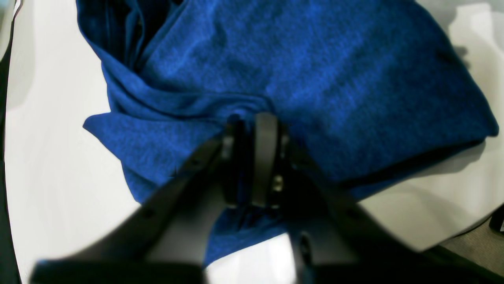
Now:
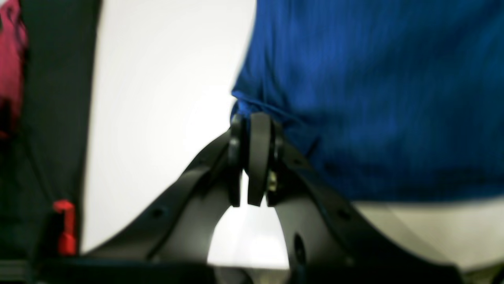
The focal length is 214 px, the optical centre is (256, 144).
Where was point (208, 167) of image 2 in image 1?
on the gripper
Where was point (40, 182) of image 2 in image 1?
out of view
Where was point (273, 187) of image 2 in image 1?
on the gripper
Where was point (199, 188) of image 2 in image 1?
on the gripper
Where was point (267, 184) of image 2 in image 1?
on the gripper
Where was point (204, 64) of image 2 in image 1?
[84, 155]
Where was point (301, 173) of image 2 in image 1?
on the gripper
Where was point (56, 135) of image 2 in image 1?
out of view
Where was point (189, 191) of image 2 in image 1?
on the gripper
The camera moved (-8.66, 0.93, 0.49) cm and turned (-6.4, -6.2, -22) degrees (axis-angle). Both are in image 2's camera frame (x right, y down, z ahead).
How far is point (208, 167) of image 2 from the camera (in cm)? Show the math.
Match in image 1: it moves with the camera, so can't triangulate
Depth: about 8.2 cm
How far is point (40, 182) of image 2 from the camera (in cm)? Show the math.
Match in image 1: out of view, so can't triangulate
Depth: about 29.6 cm
